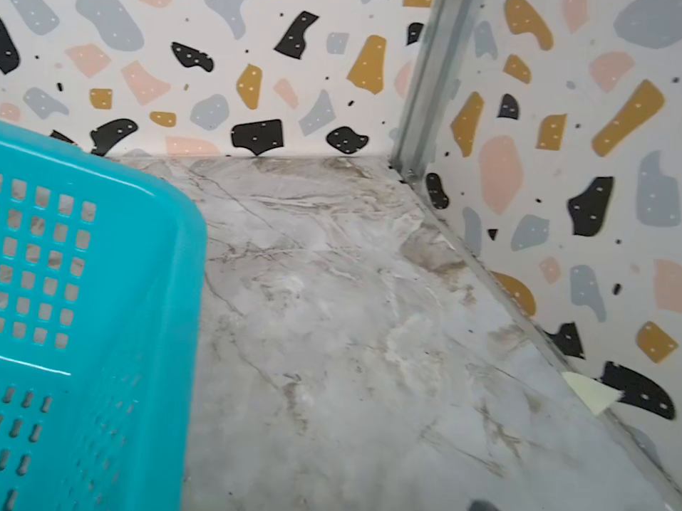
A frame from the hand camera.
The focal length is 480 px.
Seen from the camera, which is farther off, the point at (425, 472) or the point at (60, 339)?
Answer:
In this photo, of the point at (425, 472) and the point at (60, 339), the more distant one is the point at (425, 472).
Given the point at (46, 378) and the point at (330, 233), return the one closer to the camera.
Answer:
Of the two, the point at (46, 378) and the point at (330, 233), the one nearest the camera is the point at (46, 378).
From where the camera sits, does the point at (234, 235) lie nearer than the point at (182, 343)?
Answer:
no
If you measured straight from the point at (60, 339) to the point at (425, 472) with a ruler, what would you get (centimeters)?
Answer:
Straight-line distance, the point at (60, 339) to the point at (425, 472): 18.8 centimetres.
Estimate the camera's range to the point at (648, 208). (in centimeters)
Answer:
The camera sees the point at (648, 208) at a depth of 35.8 centimetres.
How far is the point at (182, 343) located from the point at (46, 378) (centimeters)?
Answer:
The direct distance between the point at (182, 343) and the point at (46, 378) works out to 12.7 centimetres.
